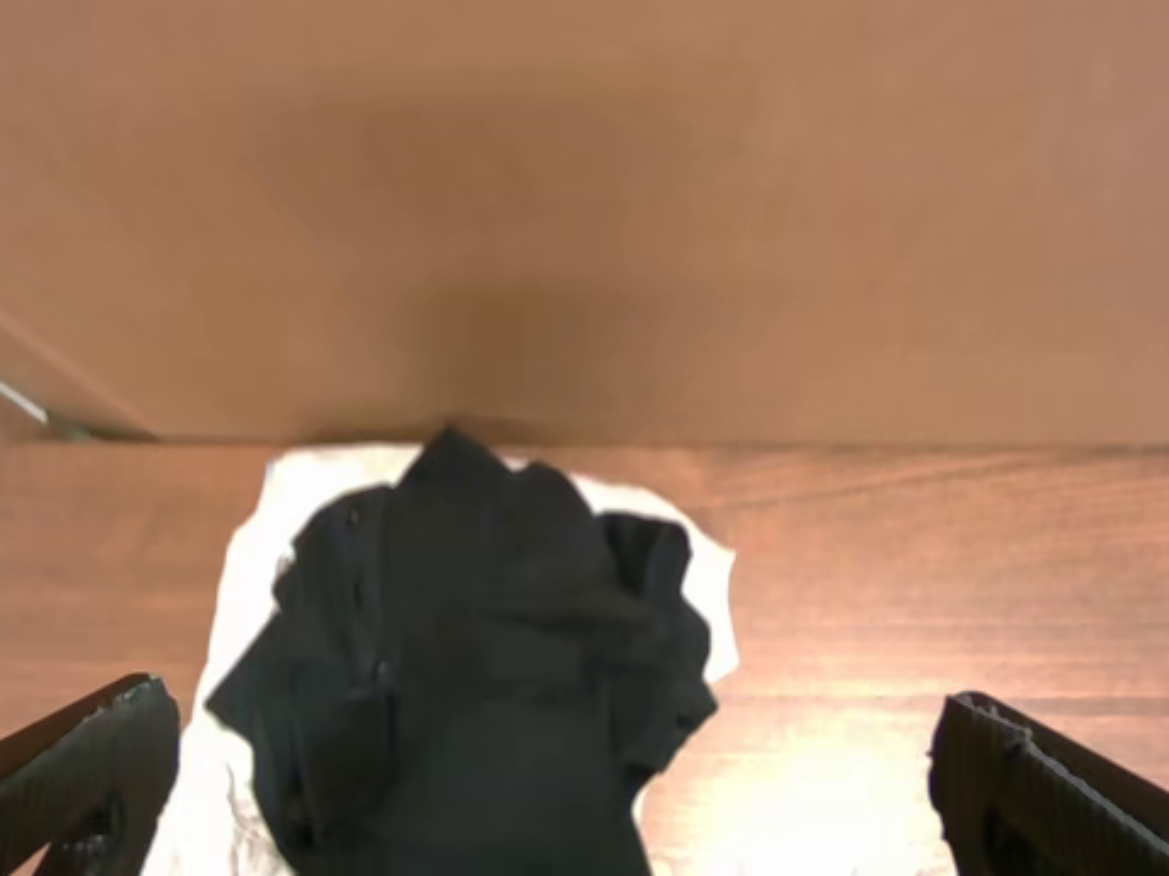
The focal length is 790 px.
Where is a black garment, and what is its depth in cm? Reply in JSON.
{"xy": [463, 694], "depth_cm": 33.8}
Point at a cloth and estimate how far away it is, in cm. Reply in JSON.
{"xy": [213, 835], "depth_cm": 35.4}
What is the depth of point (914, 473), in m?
0.530
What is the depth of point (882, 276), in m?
0.355
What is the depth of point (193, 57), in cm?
25.7
